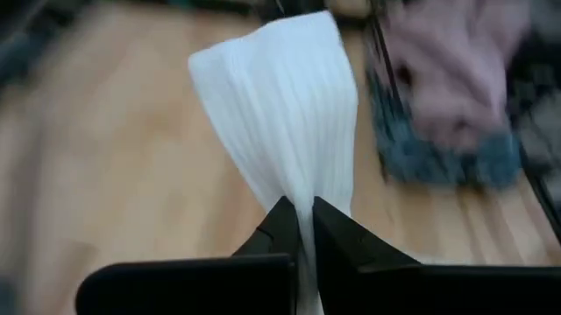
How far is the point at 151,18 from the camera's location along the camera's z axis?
53.9 centimetres

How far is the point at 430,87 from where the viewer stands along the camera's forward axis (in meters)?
0.27

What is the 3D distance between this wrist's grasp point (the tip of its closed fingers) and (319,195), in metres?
0.008

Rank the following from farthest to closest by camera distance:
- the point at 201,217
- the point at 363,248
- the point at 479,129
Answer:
1. the point at 201,217
2. the point at 479,129
3. the point at 363,248

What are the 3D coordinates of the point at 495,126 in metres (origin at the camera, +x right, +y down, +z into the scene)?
(0.187, -0.030, 0.246)

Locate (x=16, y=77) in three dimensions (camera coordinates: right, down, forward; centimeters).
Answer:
(-38.6, -12.1, 40.7)

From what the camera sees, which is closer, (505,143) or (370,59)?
(505,143)

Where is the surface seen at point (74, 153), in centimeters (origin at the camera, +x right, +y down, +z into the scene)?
(-25.5, -0.9, 34.4)

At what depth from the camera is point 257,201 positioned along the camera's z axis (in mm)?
324

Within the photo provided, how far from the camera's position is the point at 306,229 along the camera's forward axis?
0.09 m

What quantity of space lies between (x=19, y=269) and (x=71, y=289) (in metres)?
0.06

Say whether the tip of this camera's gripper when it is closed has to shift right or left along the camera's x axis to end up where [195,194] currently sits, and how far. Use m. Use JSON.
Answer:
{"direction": "left", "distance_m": 0.109}

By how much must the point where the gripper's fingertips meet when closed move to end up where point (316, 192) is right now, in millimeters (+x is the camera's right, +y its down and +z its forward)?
(3, -7, 1)

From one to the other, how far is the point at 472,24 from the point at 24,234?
57.5 cm

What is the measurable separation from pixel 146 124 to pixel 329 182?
1.100 feet

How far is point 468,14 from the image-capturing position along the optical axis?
36.8 cm

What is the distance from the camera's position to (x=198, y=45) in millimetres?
497

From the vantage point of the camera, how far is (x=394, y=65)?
30.1cm

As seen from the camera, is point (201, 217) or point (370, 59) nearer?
point (201, 217)

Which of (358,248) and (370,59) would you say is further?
(370,59)

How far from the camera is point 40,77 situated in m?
0.42

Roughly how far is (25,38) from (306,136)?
540 mm

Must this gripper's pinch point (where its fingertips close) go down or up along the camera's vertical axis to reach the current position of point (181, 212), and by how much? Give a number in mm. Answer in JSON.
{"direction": "down", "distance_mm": 37}

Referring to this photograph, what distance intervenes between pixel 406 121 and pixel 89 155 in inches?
14.57

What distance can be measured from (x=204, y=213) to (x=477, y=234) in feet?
1.01

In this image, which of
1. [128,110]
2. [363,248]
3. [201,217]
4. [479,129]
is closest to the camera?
[363,248]

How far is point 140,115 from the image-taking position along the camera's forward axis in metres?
0.39
